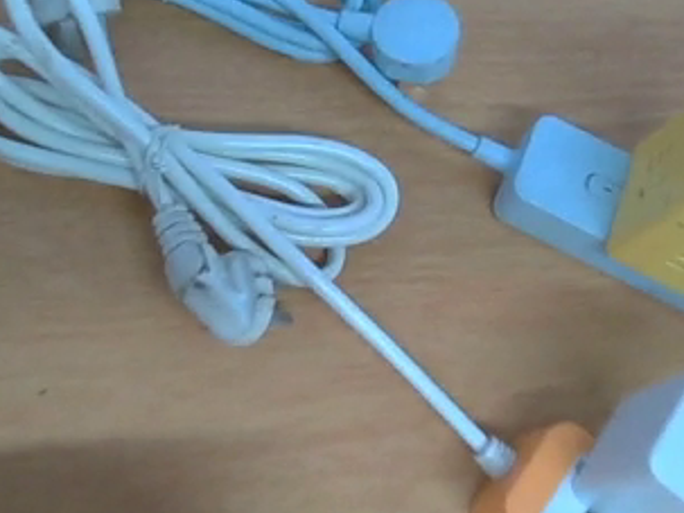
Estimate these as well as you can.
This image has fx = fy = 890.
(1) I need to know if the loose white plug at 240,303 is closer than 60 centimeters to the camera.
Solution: yep
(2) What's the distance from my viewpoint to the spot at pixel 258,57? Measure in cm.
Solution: 38.6
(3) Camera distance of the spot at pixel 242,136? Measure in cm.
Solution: 34.9
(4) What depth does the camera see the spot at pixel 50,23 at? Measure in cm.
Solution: 34.3
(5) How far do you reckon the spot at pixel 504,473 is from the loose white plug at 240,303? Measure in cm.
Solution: 12.1
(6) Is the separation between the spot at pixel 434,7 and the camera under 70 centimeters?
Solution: yep
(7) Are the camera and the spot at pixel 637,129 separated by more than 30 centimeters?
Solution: yep
